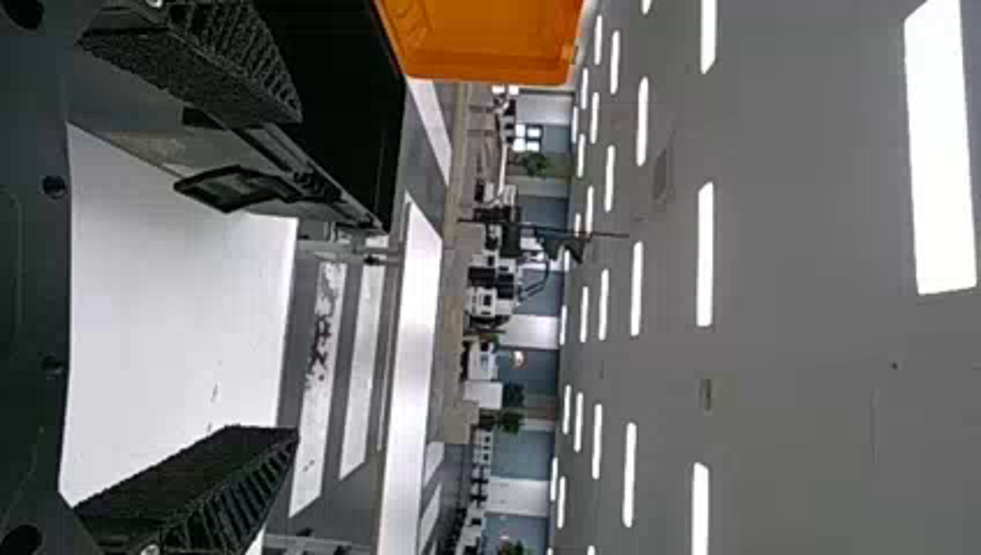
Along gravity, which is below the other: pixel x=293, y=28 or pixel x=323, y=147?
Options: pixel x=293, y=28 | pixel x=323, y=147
pixel x=293, y=28
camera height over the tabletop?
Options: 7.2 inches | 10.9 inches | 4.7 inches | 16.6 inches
10.9 inches
